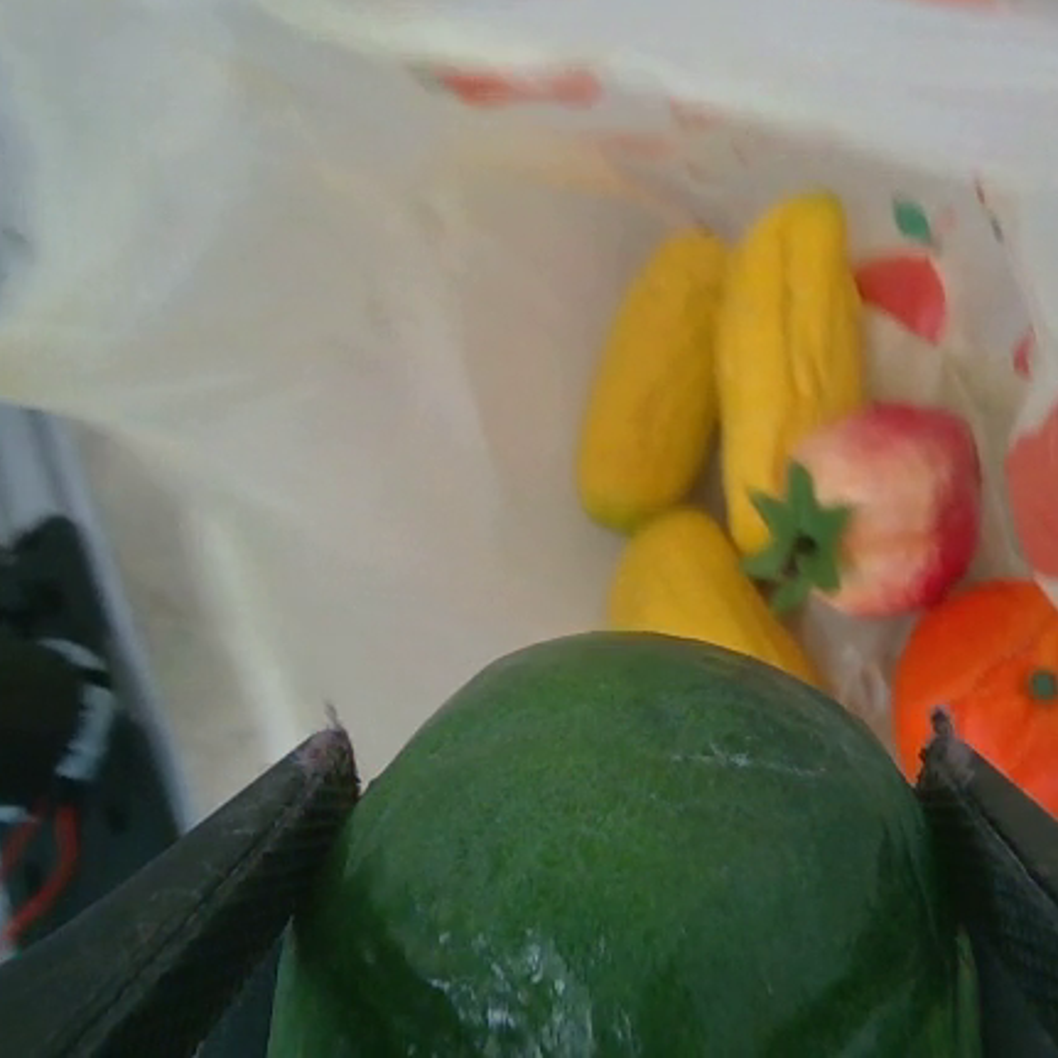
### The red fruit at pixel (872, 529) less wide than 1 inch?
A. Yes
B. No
B

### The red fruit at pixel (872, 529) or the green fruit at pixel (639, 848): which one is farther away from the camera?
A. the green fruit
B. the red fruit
B

